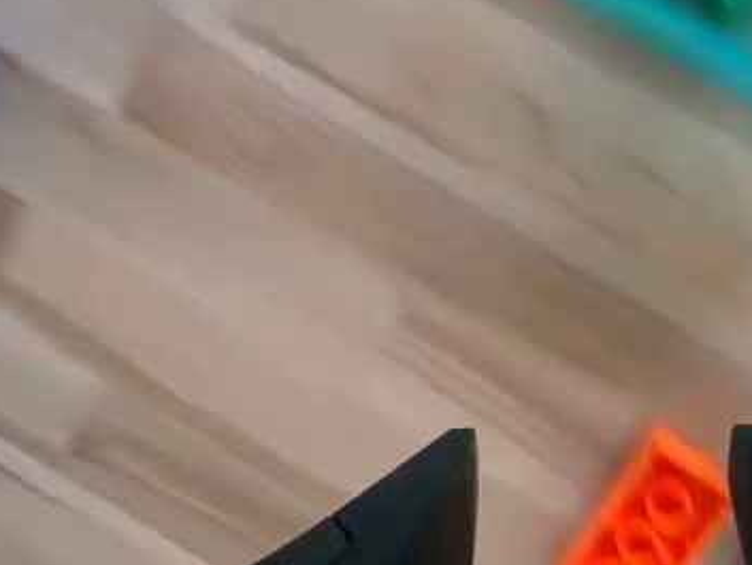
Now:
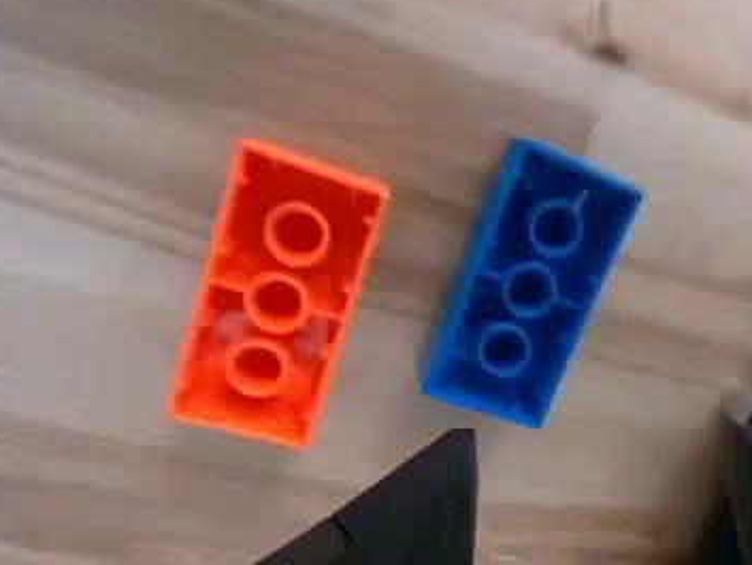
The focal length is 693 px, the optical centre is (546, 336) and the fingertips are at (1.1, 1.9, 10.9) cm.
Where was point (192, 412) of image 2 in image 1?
out of view
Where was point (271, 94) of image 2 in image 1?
[669, 395]
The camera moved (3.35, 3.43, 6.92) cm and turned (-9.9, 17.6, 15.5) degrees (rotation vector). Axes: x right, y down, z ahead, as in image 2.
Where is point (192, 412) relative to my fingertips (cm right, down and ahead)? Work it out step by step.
Match in image 1: out of view, so can't triangulate
Depth ~ 15.4 cm
Right of the camera = (x - centre x) * depth / focal length = (192 - 546) * 15.4 / 693 = -7.9 cm
Down from the camera = (y - centre y) * depth / focal length = (412 - 336) * 15.4 / 693 = 1.7 cm
From the fingertips = (right, down, depth) - fingertips = (-7.9, 1.7, 15.4) - (1.1, 1.9, 10.9) = (-9.0, -0.2, 4.5) cm
Between the fingers? no
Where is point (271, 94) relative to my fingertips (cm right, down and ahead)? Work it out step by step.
Match in image 1: (669, 395)
Lens distortion: small
Without the rotation = (669, 395) rotated by (9.9, -17.6, -15.5) degrees = (451, 269)
Shift in x = 451 - 271 = 180 px
Pixels from centre = 451 - 546 = -95 px
Depth = (focal length * move right - pixels from centre * move ahead) / shift = (693 * 3.35 - (-95) * 6.92) / 180 = (2321.55 - (-657.4)) / 180 = 2978.95 / 180 = 16.5 cm
Right of the camera = (x - centre x) * depth / focal length = (271 - 546) * 16.5 / 693 = -6.5 cm
Down from the camera = (y - centre y) * depth / focal length = (94 - 336) * 16.5 / 693 = -5.8 cm
From the fingertips = (right, down, depth) - fingertips = (-6.5, -5.8, 16.5) - (1.1, 1.9, 10.9) = (-7.6, -7.7, 5.6) cm
Between the fingers? no
